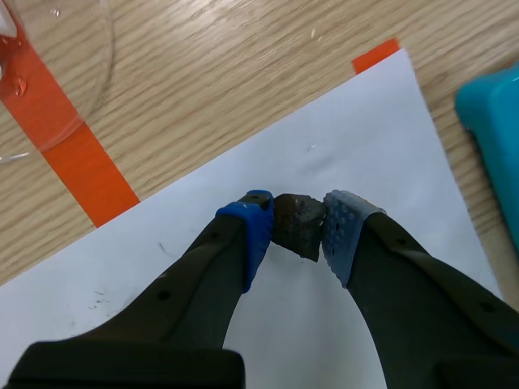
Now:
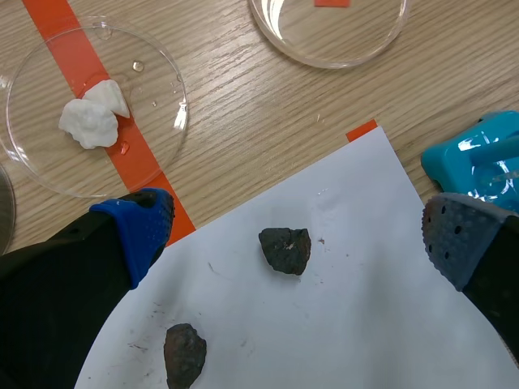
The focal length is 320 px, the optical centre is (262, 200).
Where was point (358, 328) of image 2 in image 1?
[349, 314]
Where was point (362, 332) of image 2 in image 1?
[354, 318]
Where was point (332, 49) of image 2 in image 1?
out of view
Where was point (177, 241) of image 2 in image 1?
[114, 217]
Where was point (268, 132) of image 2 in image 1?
[237, 59]
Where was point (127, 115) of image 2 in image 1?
[12, 33]
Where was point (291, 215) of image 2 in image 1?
[269, 181]
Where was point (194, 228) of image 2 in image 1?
[137, 200]
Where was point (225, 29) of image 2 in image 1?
out of view
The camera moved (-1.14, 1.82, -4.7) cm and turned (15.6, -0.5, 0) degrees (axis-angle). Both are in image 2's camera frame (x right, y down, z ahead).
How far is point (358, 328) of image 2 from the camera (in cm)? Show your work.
In image 1: (349, 314)
Lens distortion: small
Corrected for the turn = (349, 314) rotated by (-15.6, 0.5, 0) degrees = (366, 426)
Disparity in y = 426 - 328 = 98 px
Pixels from centre = 426 - 200 = 226 px
Depth = (focal length × move down - pixels from centre × move ahead) / disparity = (320 × 1.82 - 226 × (-4.7)) / 98 = (582.4 - (-1062.2)) / 98 = 1644.6 / 98 = 16.8 cm
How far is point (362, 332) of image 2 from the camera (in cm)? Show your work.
In image 1: (354, 318)
Lens distortion: small
Corrected for the turn = (354, 318) rotated by (-15.6, 0.5, 0) degrees = (372, 432)
Disparity in y = 432 - 332 = 100 px
Pixels from centre = 432 - 200 = 232 px
Depth = (focal length × move down - pixels from centre × move ahead) / disparity = (320 × 1.82 - 232 × (-4.7)) / 100 = (582.4 - (-1090.4)) / 100 = 1672.8 / 100 = 16.7 cm
